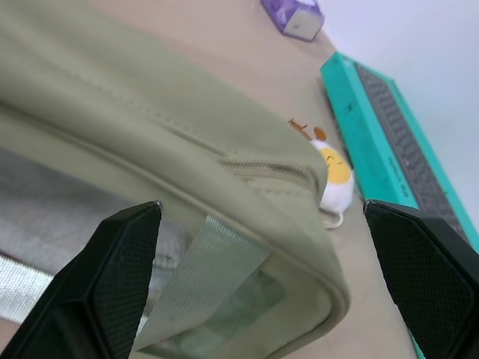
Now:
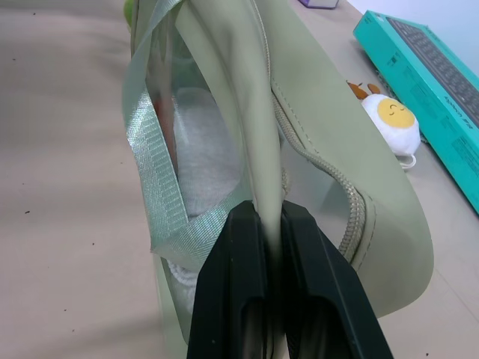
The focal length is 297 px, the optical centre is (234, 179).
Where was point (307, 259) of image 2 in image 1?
on the gripper
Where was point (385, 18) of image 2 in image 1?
[353, 63]
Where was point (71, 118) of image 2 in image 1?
out of view
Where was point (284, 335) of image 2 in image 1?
moved
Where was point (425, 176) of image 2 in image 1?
[351, 238]
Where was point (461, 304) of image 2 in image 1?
out of view
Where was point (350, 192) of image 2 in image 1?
moved
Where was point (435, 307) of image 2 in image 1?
out of view
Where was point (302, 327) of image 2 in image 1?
on the gripper
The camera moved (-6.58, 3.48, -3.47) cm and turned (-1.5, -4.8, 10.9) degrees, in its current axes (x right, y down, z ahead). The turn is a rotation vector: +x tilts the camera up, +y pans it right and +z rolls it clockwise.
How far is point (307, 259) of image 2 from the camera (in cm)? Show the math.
Same point in image 1: it moves with the camera, so can't triangulate
Depth ≈ 6.5 cm
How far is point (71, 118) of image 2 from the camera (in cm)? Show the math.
Same point in image 1: out of view, so can't triangulate
Depth ≈ 26.9 cm
